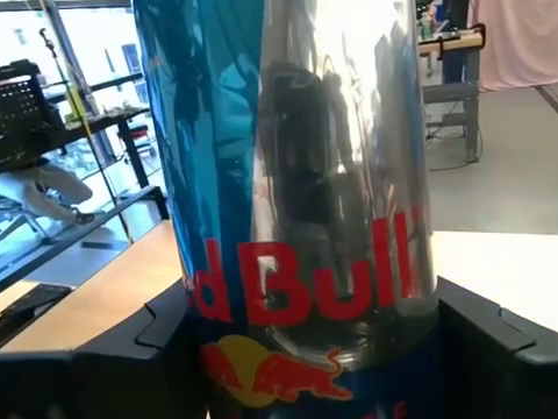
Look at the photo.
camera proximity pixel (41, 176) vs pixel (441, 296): pixel (441, 296)
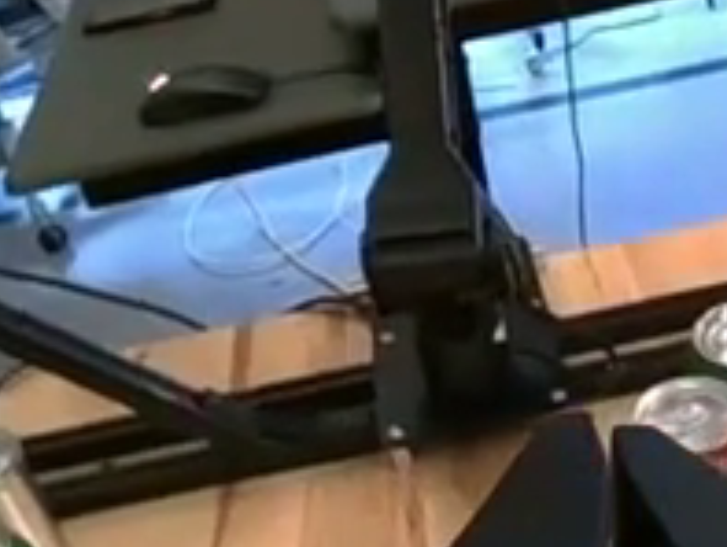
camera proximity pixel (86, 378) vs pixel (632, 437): pixel (632, 437)
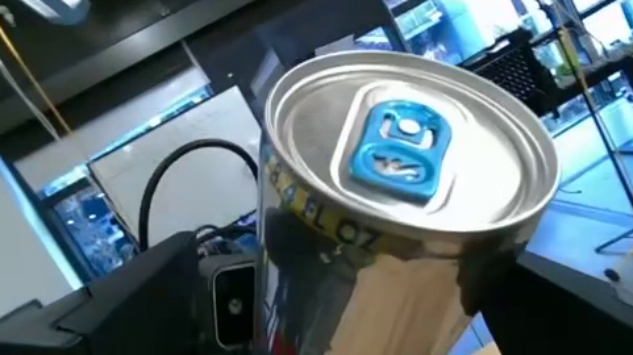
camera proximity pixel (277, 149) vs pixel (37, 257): pixel (277, 149)
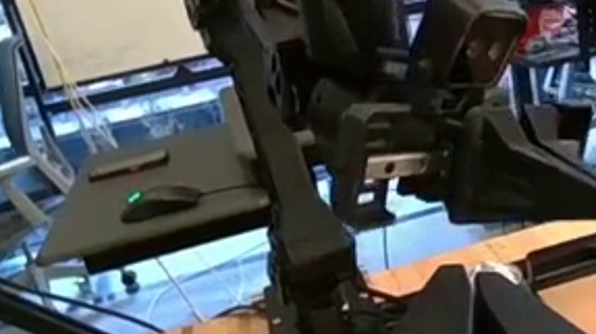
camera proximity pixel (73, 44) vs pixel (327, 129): pixel (327, 129)
